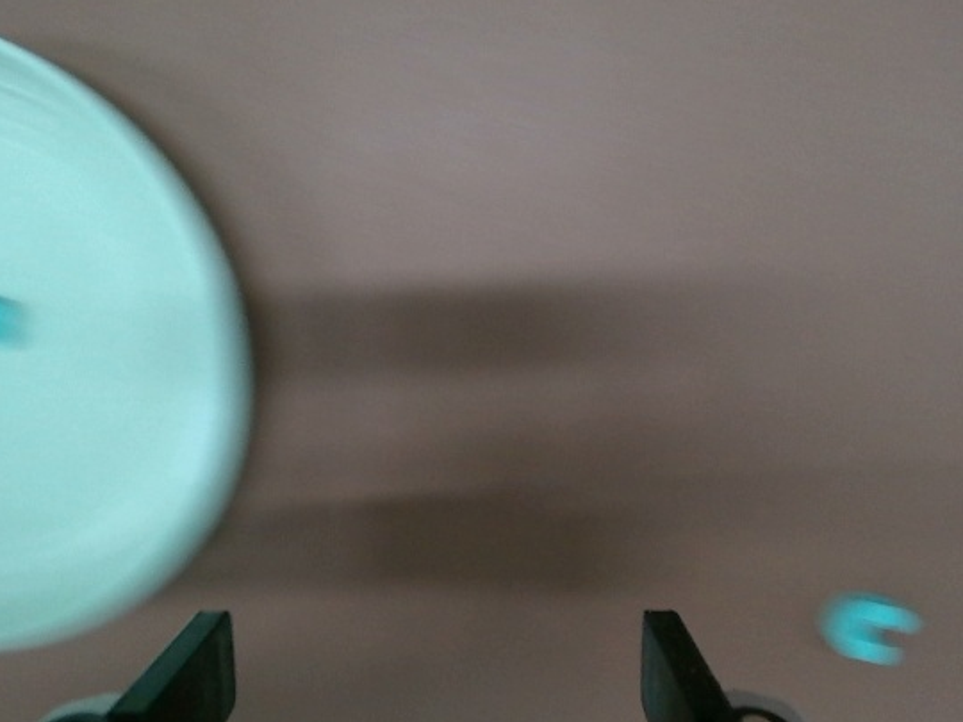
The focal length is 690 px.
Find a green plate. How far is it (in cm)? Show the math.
Position in the image: (79, 387)
Opposite edges: (78, 84), (78, 630)
Size in the image = 630 - 84 = 546 px
Real size ~ 17.6 cm
Distance = focal length * real size / size in the image = 690 * 17.6 / 546 = 22.2 cm
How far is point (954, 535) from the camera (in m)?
0.252
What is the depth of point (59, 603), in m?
0.236
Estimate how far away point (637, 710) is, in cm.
26.4
